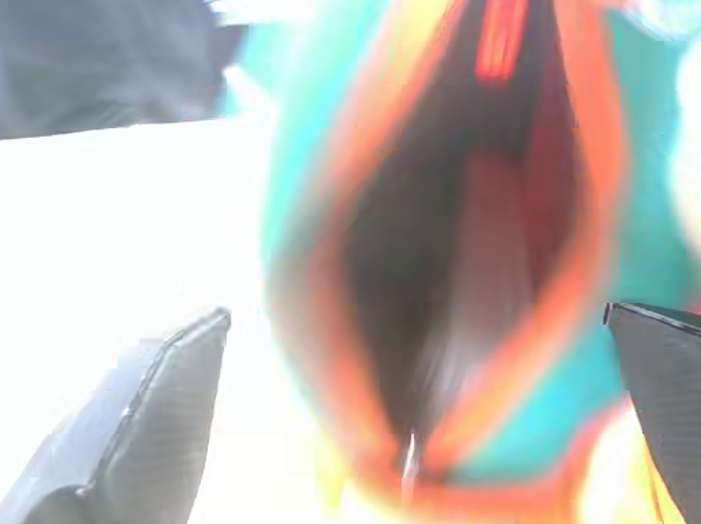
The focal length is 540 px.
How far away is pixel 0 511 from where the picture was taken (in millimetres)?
55

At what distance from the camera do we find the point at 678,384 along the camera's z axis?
8.0 cm

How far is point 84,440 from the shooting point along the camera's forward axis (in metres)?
0.06

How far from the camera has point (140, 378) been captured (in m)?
0.07

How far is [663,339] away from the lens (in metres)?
0.08

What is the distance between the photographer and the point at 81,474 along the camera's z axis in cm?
5.9

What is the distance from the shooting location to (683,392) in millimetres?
79

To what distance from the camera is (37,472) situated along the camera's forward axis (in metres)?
0.06

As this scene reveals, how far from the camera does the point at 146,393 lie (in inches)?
2.73

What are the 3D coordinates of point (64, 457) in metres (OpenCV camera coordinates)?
(-0.032, 0.022, 0.059)
